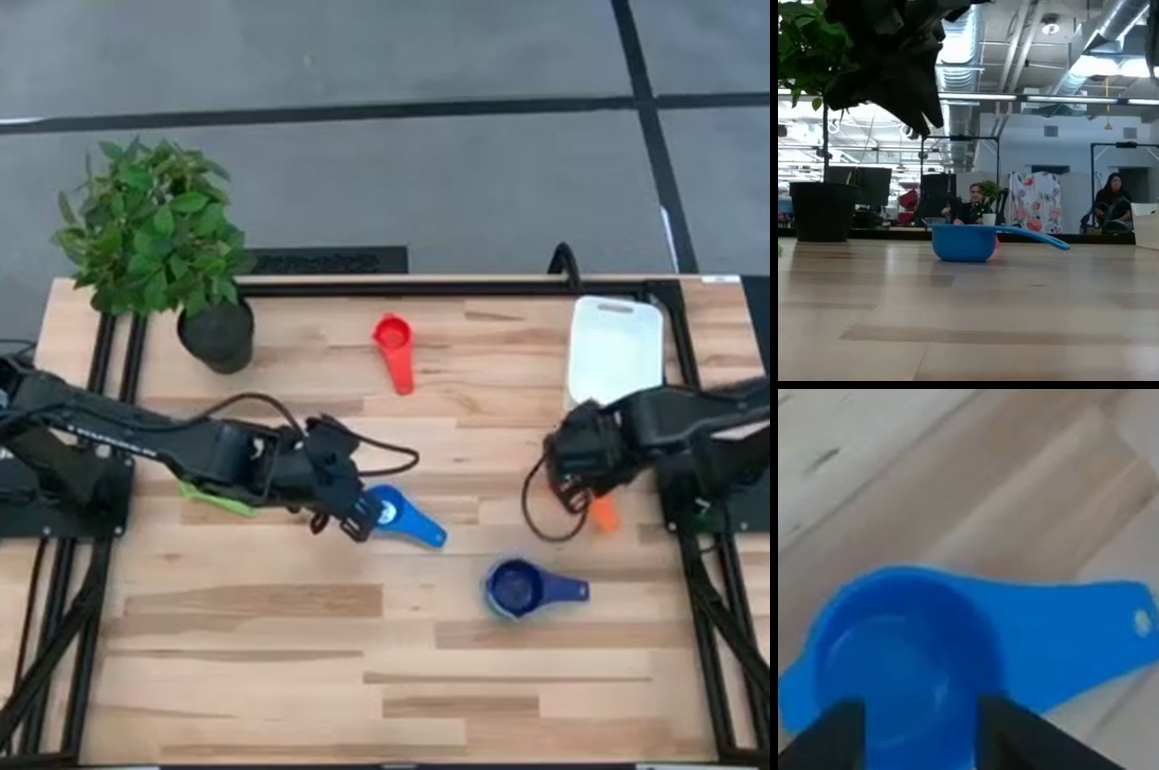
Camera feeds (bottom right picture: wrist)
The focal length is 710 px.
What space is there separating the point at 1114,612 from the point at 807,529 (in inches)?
4.30

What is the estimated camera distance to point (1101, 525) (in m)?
0.291

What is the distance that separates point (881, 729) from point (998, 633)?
0.050 meters

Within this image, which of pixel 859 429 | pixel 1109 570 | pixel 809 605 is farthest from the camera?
pixel 1109 570

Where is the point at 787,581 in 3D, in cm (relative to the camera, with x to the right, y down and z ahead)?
(-6.2, 0.1, 23.6)

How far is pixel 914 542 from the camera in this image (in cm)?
25.8

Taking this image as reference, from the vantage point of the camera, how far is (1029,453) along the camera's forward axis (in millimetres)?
287

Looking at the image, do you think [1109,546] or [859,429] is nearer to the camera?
[859,429]

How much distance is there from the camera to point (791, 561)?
0.238 meters

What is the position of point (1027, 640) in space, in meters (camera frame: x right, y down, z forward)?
(0.018, 0.019, 0.227)

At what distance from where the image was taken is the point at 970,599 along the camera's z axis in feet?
0.728

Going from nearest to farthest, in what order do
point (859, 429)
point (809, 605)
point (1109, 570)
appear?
point (809, 605) < point (859, 429) < point (1109, 570)

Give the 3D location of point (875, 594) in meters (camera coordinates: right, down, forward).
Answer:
(-0.030, 0.005, 0.218)

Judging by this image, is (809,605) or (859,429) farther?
(859,429)

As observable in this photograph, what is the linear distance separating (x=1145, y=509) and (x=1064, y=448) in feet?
0.135

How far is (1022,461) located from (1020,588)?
7.3 cm

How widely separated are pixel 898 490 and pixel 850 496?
1.9 cm

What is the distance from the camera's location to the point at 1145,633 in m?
0.257

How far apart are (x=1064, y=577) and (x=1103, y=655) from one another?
0.151ft

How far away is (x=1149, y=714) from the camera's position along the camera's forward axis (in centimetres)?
27.7

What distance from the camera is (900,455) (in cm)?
26.5

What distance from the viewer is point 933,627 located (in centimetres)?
23.6
